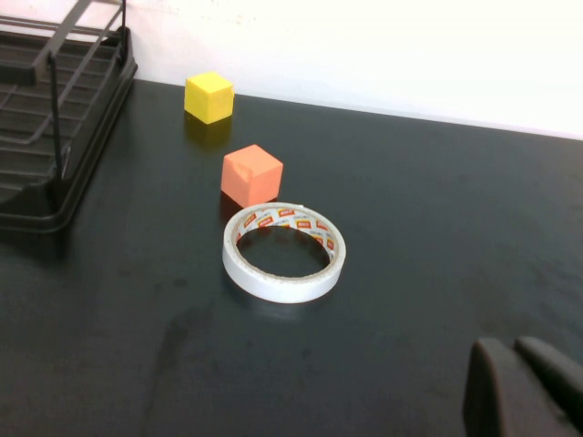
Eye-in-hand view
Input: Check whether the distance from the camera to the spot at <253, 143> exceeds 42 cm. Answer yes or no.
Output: Yes.
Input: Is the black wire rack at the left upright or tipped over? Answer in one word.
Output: Upright
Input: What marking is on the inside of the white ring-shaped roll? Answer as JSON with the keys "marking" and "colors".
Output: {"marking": "repeated printed label", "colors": ["red", "orange", "white"]}
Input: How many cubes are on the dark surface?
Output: Two cubes
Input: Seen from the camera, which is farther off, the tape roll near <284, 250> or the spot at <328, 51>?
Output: spot at <328, 51>
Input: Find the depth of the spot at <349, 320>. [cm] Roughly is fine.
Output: 39
